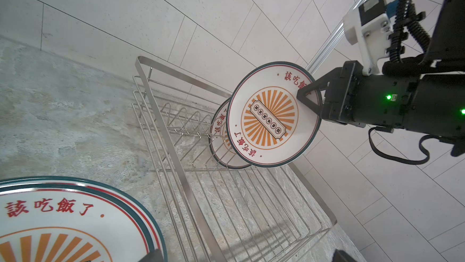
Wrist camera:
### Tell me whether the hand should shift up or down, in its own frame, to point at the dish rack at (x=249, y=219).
down

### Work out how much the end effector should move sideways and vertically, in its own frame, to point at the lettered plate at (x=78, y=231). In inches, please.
6.9 inches to the left and 2.4 inches down

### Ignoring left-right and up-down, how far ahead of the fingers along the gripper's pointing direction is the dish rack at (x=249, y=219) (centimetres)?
22.6 centimetres

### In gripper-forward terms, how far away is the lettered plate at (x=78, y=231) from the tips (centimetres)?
7.5 centimetres

